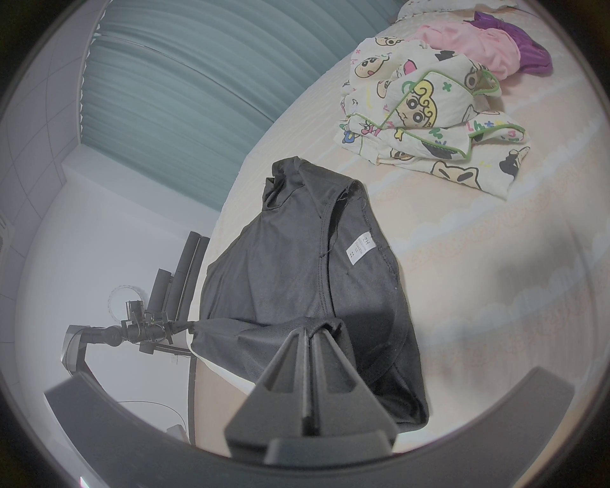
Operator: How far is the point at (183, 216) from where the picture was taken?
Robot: Around 78.3 in.
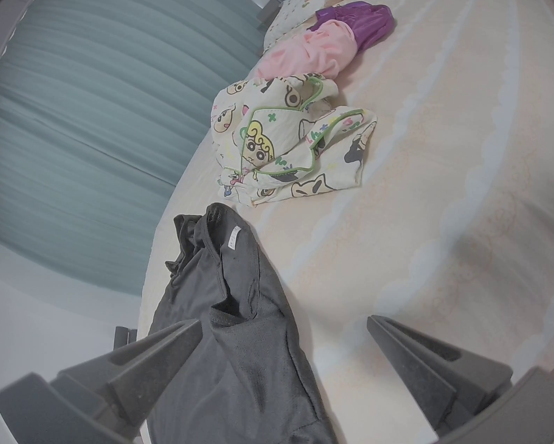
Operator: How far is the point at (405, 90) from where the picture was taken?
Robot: Around 5.0 in.
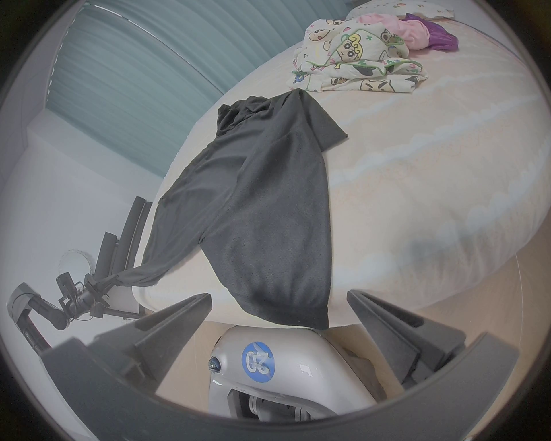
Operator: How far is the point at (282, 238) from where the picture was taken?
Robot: Around 4.9 in.
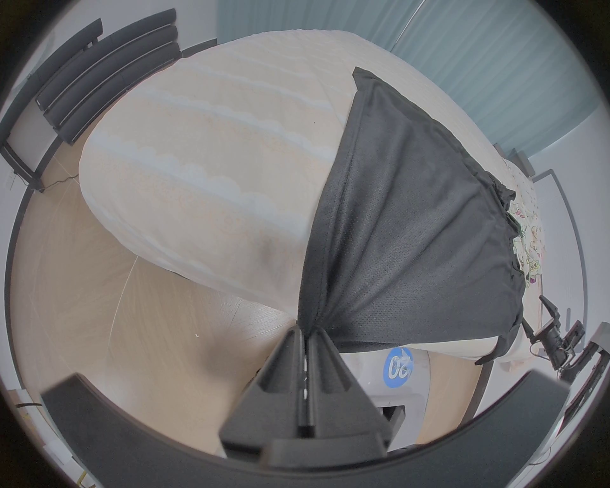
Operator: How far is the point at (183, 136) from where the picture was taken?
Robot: Around 4.2 in.
